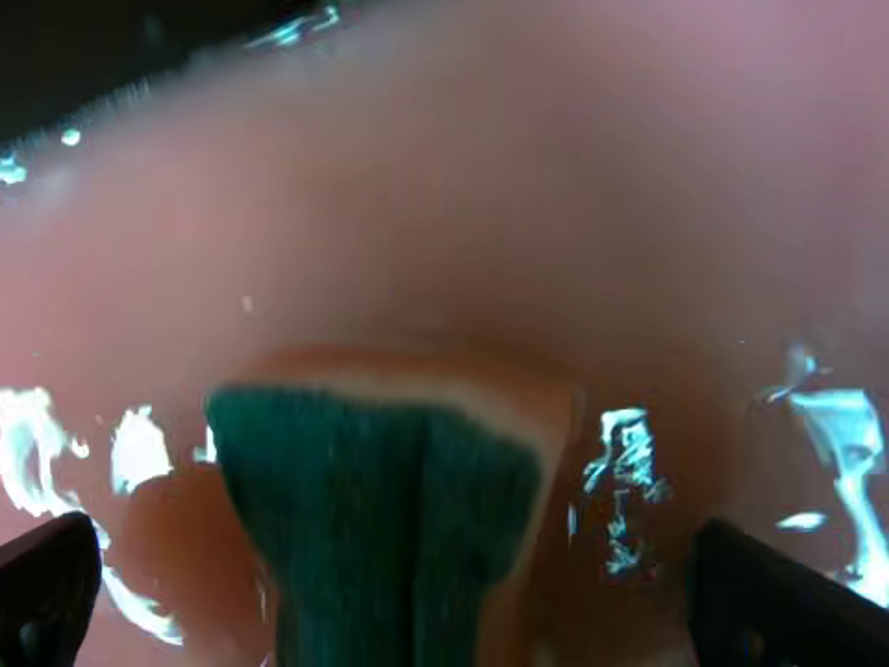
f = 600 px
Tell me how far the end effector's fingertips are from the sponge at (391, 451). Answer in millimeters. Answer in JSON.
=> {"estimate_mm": 20}
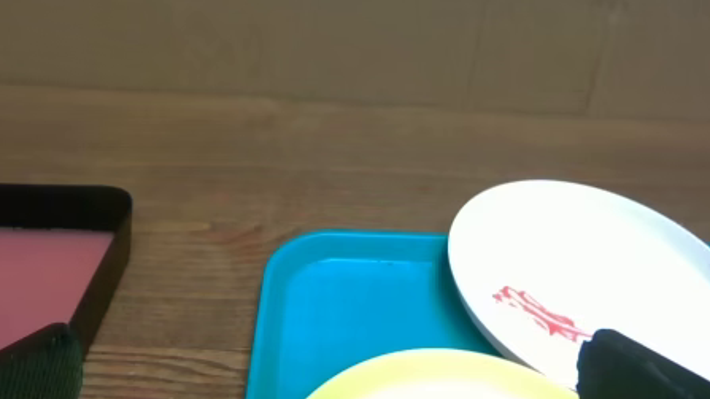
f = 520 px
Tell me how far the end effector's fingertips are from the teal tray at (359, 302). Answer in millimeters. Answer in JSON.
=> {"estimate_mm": 240}
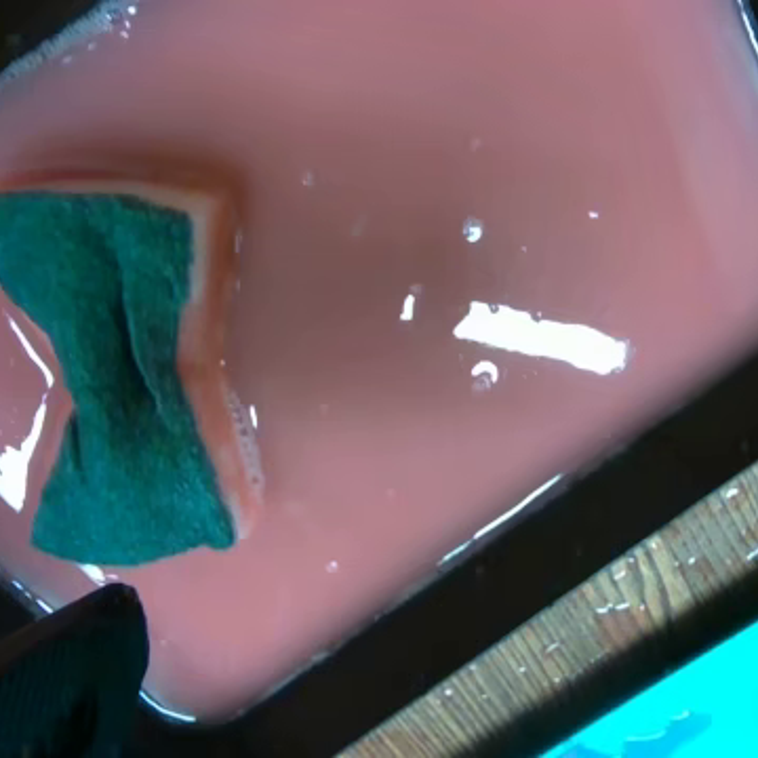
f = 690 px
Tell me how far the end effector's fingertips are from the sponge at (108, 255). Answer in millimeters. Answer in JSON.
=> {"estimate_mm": 114}
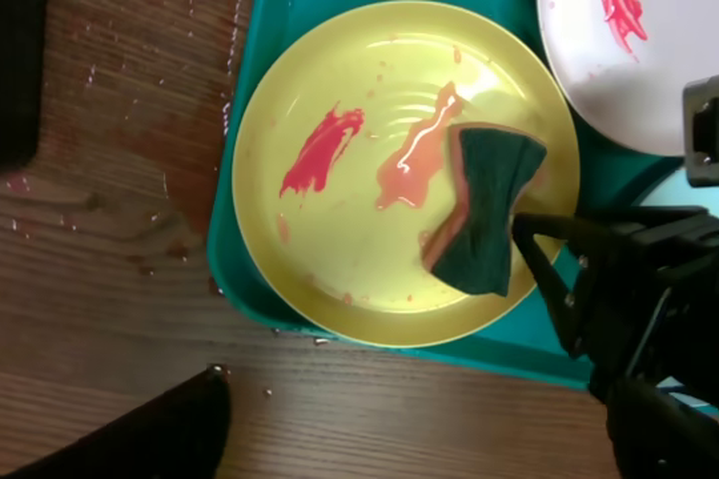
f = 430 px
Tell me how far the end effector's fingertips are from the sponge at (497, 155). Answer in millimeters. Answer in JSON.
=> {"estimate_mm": 160}
